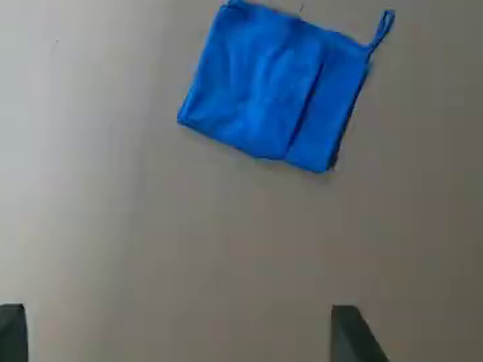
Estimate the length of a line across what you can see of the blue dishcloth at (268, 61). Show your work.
Real size ≈ 17.0 cm
Opposite edges: (207, 37), (356, 96)
Size in the image = √((356 − 207)² + (96 − 37)²) = 160 px
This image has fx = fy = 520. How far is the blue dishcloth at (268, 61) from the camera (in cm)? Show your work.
Distance = focal length × real size ÷ size in the image = 520 × 17.0 ÷ 160 = 55.2 cm
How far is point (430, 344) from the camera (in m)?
0.597
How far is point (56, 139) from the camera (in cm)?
57.4
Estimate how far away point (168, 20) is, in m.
0.549
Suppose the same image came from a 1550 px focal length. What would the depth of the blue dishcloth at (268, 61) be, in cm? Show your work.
Distance = focal length × real size ÷ size in the image = 1550 × 17.0 ÷ 160 = 164.7 cm
